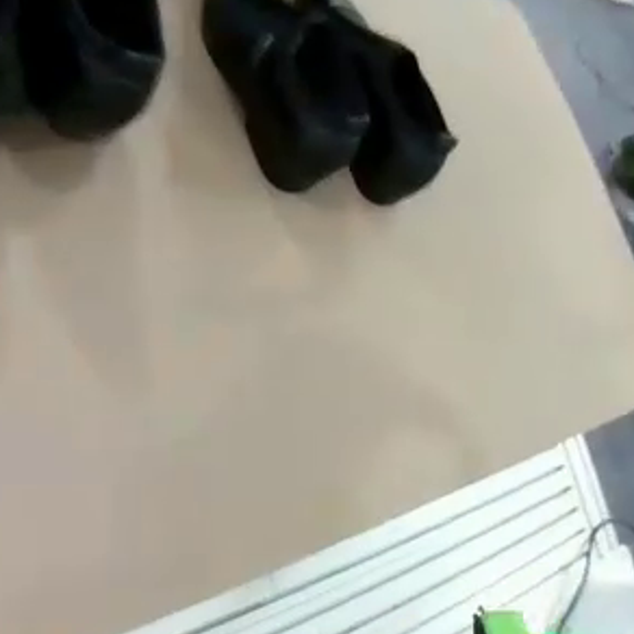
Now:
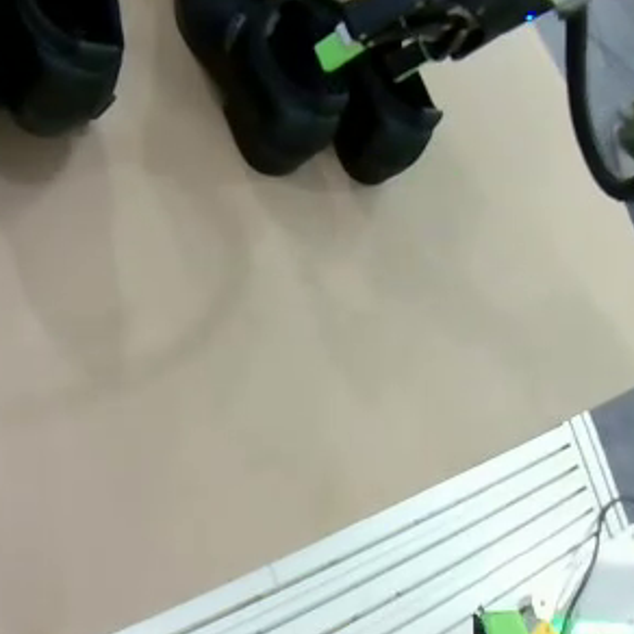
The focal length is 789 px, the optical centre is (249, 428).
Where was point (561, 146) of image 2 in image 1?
[569, 170]
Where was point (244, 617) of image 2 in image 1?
[245, 624]
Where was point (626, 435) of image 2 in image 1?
[615, 460]
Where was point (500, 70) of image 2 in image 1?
[509, 98]
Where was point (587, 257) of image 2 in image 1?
[587, 283]
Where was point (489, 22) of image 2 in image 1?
moved
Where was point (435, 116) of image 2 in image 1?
[449, 141]
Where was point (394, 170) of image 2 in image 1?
[408, 191]
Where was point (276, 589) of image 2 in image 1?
[278, 598]
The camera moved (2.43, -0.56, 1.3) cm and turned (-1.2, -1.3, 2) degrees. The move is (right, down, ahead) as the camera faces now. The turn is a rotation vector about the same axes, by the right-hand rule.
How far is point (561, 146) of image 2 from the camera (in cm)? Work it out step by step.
Match in image 1: (569, 170)
Lens distortion: too large to triangulate
Estimated depth ≈ 88.2 cm
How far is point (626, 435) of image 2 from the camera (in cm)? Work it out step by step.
Match in image 1: (615, 460)
Lens distortion: too large to triangulate
Estimated depth ≈ 225.8 cm
